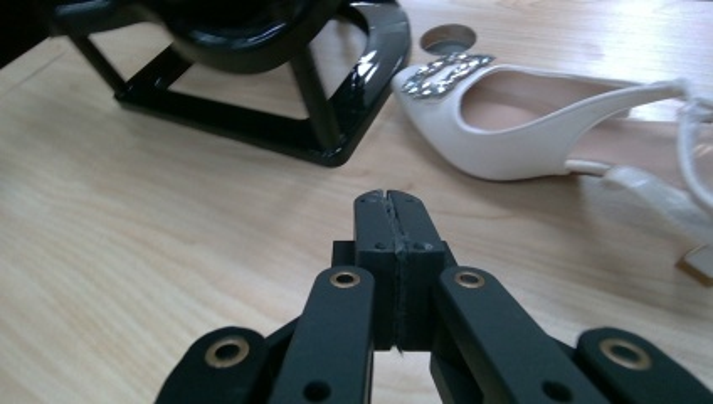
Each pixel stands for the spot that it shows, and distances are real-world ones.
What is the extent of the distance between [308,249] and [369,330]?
6.84 inches

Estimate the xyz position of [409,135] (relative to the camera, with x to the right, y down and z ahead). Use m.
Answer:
(0.039, -0.048, 0.268)

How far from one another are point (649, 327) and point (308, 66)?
21.4 centimetres

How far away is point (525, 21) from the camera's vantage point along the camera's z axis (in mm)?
321

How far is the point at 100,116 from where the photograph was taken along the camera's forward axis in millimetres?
367

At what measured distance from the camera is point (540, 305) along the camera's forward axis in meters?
0.183

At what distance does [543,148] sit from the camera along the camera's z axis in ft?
0.606

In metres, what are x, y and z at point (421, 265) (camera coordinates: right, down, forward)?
(0.014, 0.013, 0.078)

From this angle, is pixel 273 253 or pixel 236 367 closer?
pixel 236 367

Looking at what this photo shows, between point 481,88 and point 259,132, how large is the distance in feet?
0.543

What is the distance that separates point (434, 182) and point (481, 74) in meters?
0.072

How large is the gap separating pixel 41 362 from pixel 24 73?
1.388 ft

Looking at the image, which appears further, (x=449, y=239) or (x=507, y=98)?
(x=507, y=98)

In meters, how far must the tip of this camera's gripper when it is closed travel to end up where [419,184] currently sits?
0.134

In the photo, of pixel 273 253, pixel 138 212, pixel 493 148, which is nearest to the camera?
pixel 493 148

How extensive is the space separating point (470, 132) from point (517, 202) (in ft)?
0.173

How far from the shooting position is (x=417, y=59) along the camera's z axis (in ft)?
1.043

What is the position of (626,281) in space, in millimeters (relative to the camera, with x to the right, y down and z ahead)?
(135, 40, 181)

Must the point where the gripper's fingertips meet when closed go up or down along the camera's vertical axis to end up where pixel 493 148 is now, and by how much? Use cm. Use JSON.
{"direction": "up", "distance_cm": 3.6}

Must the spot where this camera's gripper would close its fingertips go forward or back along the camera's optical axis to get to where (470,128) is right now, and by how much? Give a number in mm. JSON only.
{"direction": "forward", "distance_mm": 93}

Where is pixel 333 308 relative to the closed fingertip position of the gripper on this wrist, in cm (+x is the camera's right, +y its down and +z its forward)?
(-1.3, 1.2, -4.9)

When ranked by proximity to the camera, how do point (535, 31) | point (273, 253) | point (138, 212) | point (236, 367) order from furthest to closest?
point (535, 31)
point (138, 212)
point (273, 253)
point (236, 367)

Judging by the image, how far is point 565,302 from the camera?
0.594ft

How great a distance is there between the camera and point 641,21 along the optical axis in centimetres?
28.9

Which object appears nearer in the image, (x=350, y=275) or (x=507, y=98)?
(x=350, y=275)

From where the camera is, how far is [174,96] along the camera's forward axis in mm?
341

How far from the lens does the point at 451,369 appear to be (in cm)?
7.0
